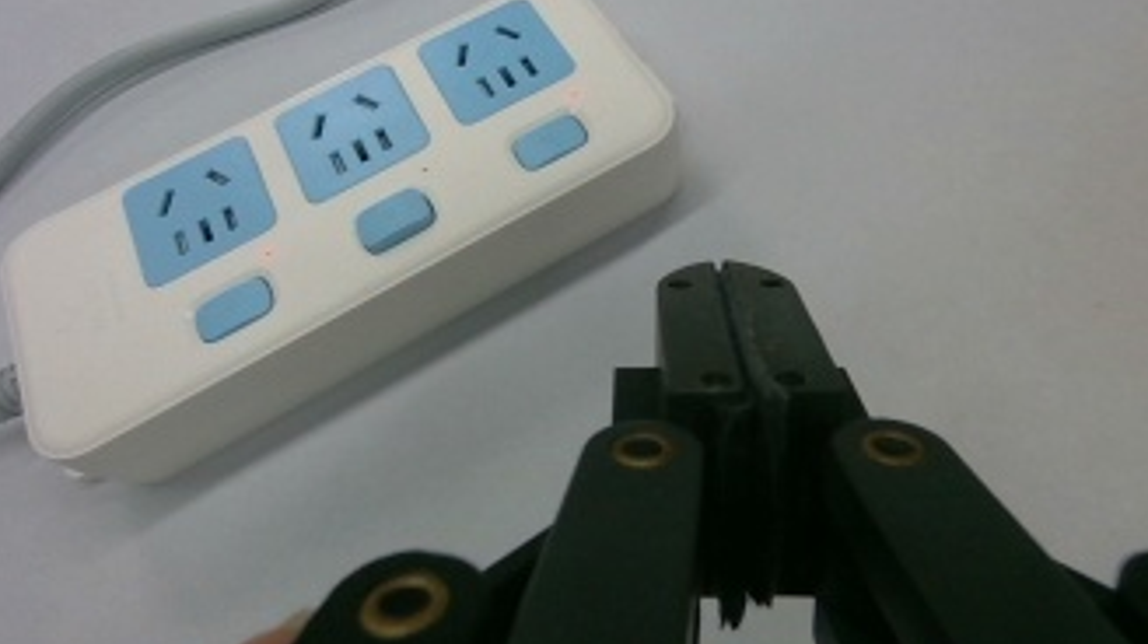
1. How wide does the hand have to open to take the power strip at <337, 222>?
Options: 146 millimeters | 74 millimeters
74 millimeters
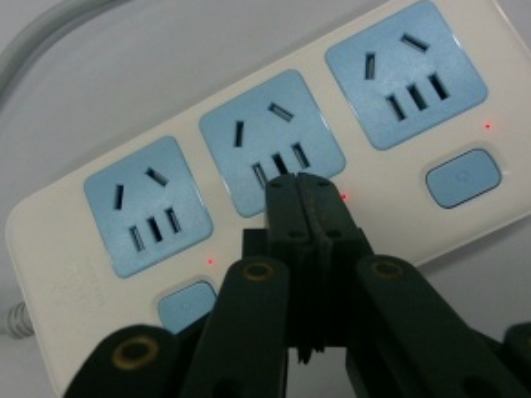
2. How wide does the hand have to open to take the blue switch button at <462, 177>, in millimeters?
11 millimeters
